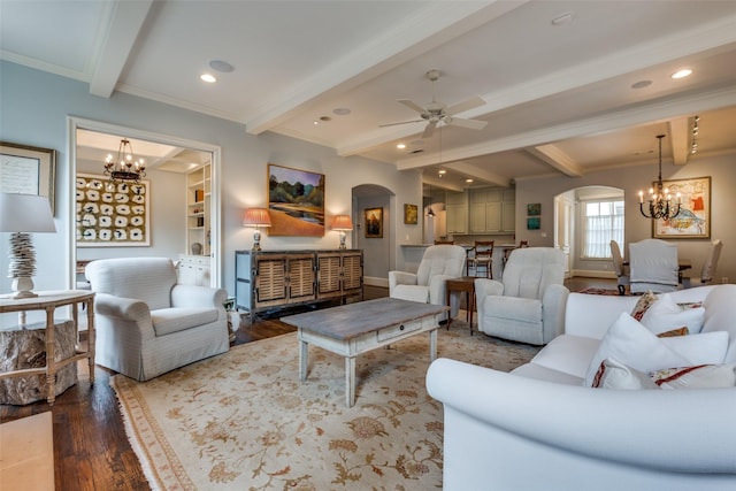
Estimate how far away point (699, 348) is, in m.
1.061
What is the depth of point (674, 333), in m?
1.323
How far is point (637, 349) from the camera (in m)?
1.101
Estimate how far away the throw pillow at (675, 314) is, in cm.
142.4
